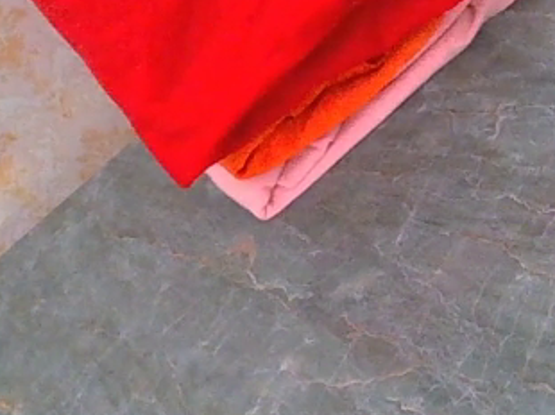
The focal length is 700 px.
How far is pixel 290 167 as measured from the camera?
361 mm

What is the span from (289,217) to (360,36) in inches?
3.85

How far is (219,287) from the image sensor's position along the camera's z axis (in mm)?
351

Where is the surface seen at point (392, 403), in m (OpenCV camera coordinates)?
(0.044, 0.074, 0.260)

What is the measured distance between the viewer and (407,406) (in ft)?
0.840

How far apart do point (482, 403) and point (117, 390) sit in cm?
18.3

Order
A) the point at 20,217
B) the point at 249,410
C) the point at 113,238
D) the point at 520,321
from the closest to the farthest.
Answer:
the point at 520,321
the point at 249,410
the point at 113,238
the point at 20,217

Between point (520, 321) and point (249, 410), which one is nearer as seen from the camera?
point (520, 321)

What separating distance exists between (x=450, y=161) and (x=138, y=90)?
14.3cm

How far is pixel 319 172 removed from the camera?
14.21 inches

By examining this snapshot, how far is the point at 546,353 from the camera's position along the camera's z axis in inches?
9.47

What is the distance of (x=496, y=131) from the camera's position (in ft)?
1.046

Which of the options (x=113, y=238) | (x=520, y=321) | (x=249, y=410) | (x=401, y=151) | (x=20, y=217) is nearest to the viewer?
(x=520, y=321)

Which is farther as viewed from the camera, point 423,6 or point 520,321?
point 423,6

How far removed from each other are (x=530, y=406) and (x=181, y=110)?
0.181 metres

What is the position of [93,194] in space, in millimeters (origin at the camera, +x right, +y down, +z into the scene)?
(-124, -9, 476)

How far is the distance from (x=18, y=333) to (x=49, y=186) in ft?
0.532

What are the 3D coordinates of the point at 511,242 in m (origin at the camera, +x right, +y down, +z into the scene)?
(0.094, 0.014, 0.278)

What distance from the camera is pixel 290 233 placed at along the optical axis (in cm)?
34.9

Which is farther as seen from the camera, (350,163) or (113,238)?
(113,238)

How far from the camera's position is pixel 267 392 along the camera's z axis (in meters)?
0.295

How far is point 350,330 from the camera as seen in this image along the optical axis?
0.293 meters

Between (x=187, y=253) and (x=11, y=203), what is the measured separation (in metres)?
0.228
